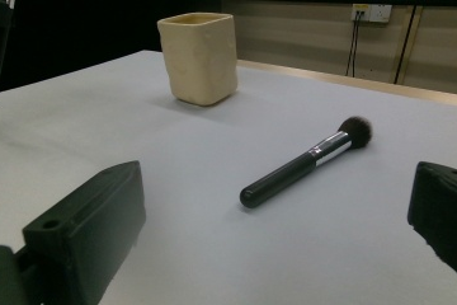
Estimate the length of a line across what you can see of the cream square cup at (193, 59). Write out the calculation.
Actual span ~ 9.7 cm
Edges: (165, 64), (236, 54)
Span in pixels = sqrt((236 - 165)**2 + (64 - 54)**2) = 72 px
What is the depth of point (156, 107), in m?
0.395
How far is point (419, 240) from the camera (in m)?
0.192
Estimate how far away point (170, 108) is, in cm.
38.7
